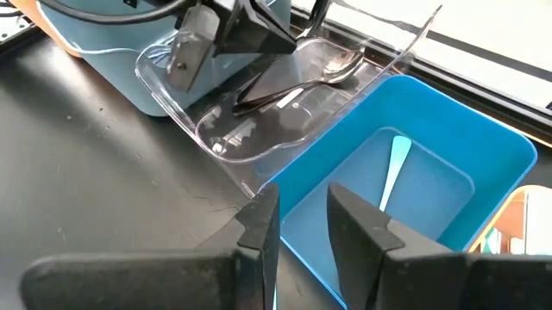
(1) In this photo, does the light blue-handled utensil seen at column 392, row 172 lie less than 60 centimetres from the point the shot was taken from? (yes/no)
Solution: Yes
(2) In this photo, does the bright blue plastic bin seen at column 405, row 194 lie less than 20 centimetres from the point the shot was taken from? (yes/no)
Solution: No
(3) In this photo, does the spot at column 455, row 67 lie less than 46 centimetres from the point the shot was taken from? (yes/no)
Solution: Yes
